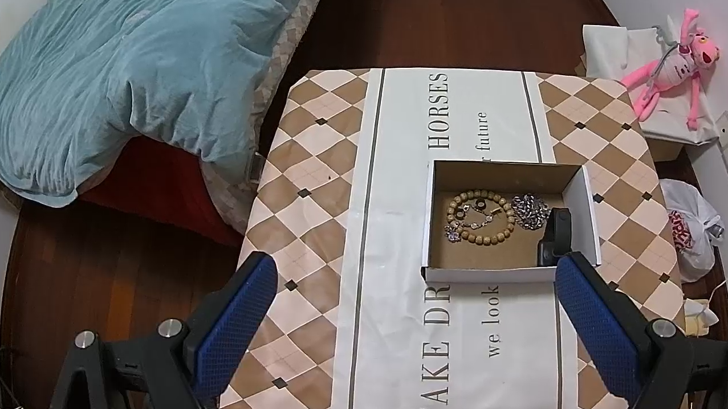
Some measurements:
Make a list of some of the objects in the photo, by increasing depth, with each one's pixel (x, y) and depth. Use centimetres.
1. white cardboard box: [514, 260]; 38.1 cm
2. wooden bead bracelet: [456, 230]; 39.8 cm
3. silver chain: [532, 213]; 40.8 cm
4. white plastic bag: [696, 225]; 62.7 cm
5. pink panther plush toy: [695, 52]; 68.0 cm

